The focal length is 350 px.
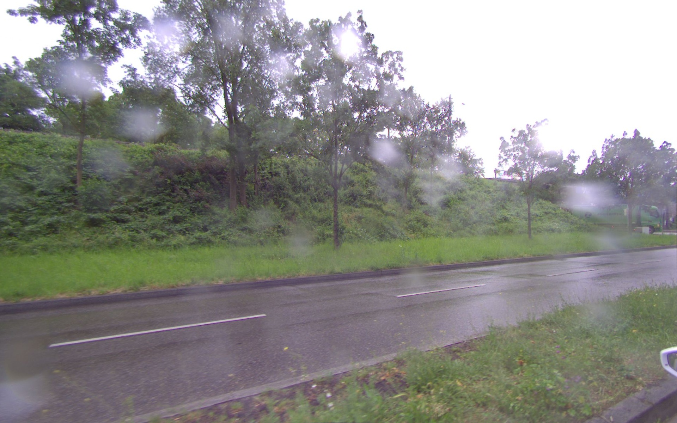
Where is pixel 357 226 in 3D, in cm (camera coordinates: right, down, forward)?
(92, 67, 2013)

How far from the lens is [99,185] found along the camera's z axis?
15845 millimetres

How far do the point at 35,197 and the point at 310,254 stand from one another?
39.7ft

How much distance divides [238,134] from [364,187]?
9.87 meters

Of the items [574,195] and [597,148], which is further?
[574,195]

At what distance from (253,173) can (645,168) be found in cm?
3114

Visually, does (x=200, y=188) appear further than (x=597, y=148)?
No

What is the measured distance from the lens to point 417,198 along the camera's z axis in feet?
92.2

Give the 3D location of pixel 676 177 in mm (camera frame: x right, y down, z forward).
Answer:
(27061, -2812, 28023)

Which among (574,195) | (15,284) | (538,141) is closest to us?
(15,284)

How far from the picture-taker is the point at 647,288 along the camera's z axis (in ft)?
19.2

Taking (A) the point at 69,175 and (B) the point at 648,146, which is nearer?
(A) the point at 69,175

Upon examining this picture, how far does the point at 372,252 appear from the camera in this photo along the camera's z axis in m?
14.1

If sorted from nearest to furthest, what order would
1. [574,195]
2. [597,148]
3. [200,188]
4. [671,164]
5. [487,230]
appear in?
[200,188]
[487,230]
[671,164]
[597,148]
[574,195]

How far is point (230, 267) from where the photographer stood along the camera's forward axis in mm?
9625

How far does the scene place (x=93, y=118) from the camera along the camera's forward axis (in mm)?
35060

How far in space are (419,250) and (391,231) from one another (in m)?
5.24

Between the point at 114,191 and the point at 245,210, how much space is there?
632cm

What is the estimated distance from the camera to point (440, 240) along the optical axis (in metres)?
17.7

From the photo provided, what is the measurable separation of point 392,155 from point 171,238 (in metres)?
9.53

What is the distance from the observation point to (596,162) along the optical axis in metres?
30.9

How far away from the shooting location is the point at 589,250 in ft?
59.8

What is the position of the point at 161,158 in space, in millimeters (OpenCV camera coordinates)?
(-10277, -3058, 19869)
